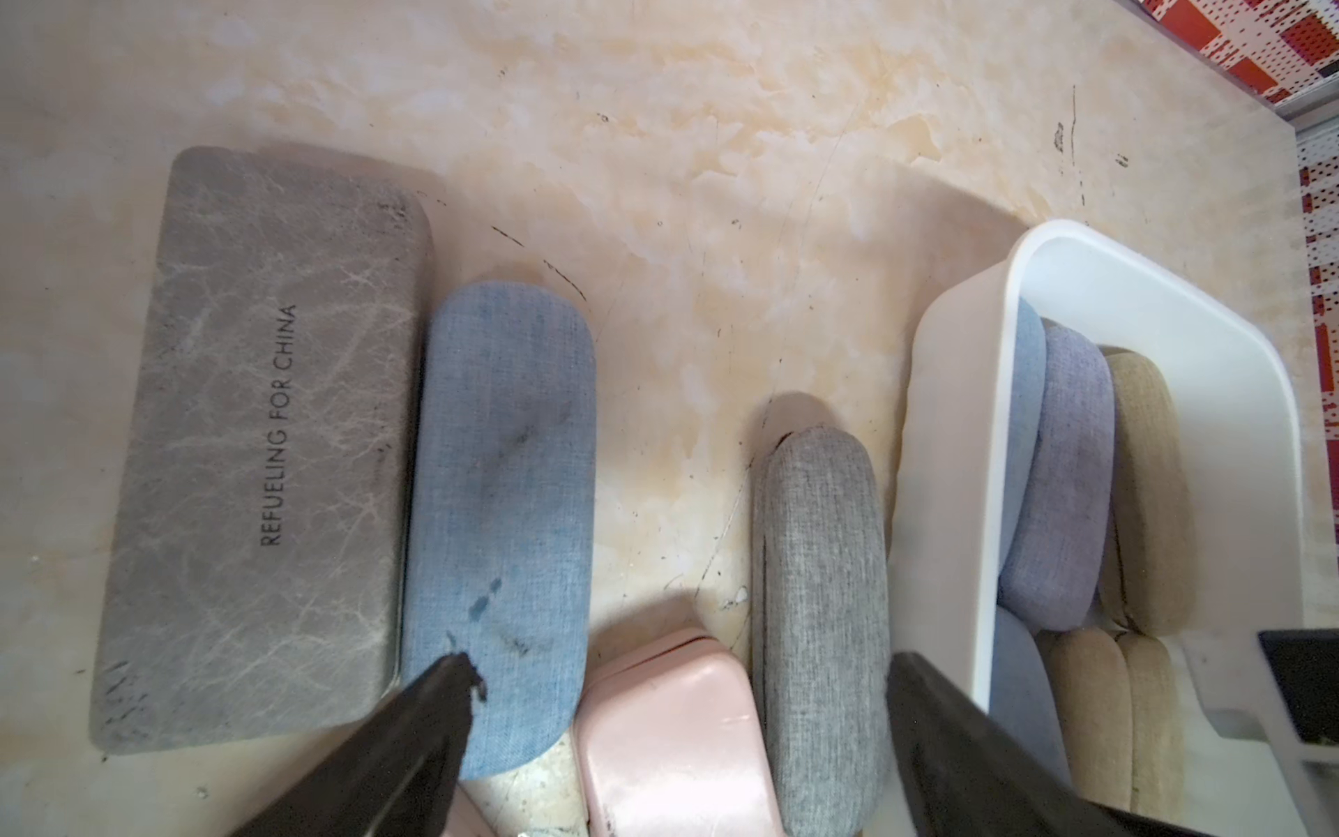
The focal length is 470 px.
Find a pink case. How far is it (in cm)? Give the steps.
Pixel: (667, 734)
Edges: (578, 760), (760, 728)
Size in pixels = sqrt((760 - 578)**2 + (760 - 728)**2) = 185 px
Actual size ~ 7.0 cm
Depth = focal length * actual size / size in pixels = 470 * 7.0 / 185 = 17.8 cm
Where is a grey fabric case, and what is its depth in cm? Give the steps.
Pixel: (820, 568)
Edges: (753, 632), (888, 631)
Size in pixels = sqrt((888 - 753)**2 + (632 - 631)**2) = 135 px
Actual size ~ 5.9 cm
Depth = focal length * actual size / size in pixels = 470 * 5.9 / 135 = 20.5 cm
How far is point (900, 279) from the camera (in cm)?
27.1
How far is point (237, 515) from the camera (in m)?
0.131
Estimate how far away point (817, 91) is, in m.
0.264
